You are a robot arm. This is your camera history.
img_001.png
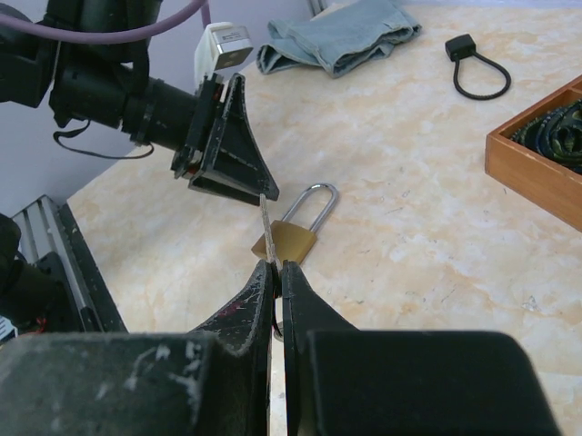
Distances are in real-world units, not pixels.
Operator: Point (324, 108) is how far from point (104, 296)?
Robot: approximately 396 millimeters
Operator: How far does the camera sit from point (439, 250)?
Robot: approximately 319 millimeters
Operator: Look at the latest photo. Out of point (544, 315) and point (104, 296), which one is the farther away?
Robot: point (104, 296)
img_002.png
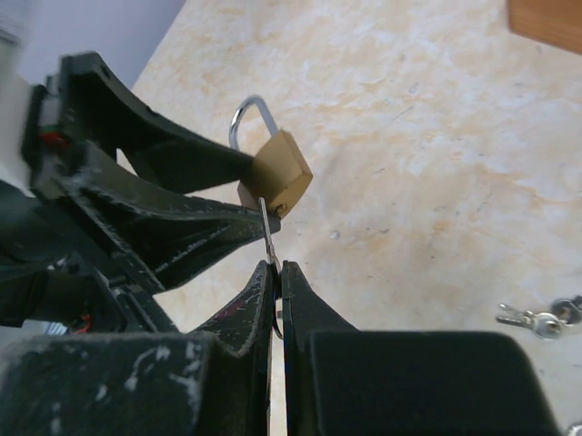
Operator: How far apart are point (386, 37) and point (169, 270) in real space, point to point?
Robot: approximately 298 millimeters
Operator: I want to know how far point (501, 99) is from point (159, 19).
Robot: approximately 631 millimeters
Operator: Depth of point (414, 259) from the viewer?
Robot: approximately 258 millimeters
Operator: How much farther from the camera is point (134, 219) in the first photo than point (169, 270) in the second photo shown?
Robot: 321 millimeters
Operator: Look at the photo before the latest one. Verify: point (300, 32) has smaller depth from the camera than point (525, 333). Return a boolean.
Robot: false
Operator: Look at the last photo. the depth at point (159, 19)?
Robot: approximately 657 millimeters
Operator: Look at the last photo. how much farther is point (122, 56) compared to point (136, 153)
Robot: approximately 437 millimeters
